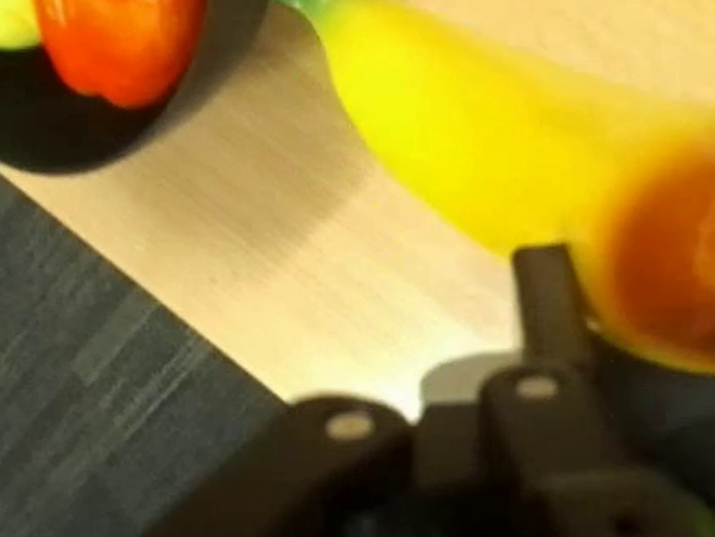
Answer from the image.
> How far away does point 322,79 sit from the point where this was shot? Answer in a sentence.
That's 0.465 metres.
> I'd like the distance from the camera to point 74,294. Tell me briefly.
Depth: 1.757 metres.
> point 414,265 further from lens than point 564,396
Return a boolean.
True
> For this image, determine the depth of point 296,444. Answer in a sentence.
Its depth is about 0.117 metres.
> I want to know how far point 322,79 is from point 451,532. Tell me briefly.
Somewhere around 0.361 metres.
